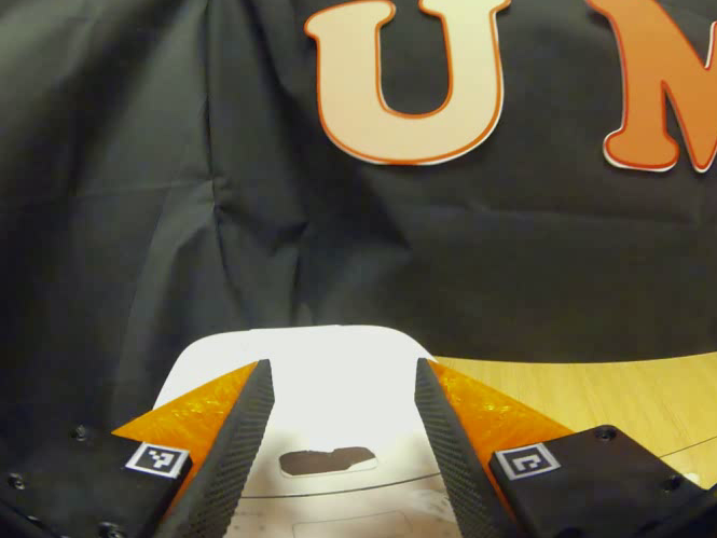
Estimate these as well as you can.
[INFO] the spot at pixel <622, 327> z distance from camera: 21.8 cm
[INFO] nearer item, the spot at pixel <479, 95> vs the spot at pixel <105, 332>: The spot at pixel <479, 95>
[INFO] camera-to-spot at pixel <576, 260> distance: 22.4 cm
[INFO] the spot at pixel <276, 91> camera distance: 33.7 cm
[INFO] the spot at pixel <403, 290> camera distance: 30.8 cm
